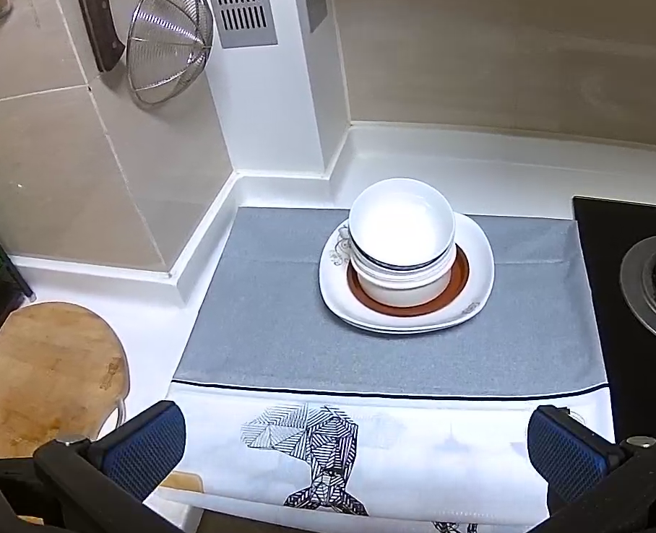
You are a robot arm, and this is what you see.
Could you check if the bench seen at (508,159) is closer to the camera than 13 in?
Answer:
No.
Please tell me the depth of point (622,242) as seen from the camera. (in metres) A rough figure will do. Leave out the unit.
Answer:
0.66
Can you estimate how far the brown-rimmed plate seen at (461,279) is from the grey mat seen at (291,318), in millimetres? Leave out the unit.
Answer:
206
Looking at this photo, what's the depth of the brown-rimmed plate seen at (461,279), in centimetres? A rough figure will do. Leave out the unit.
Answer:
63
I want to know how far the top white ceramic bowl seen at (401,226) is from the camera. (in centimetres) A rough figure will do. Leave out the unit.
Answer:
59
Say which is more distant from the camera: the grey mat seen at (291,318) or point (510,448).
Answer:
grey mat seen at (291,318)
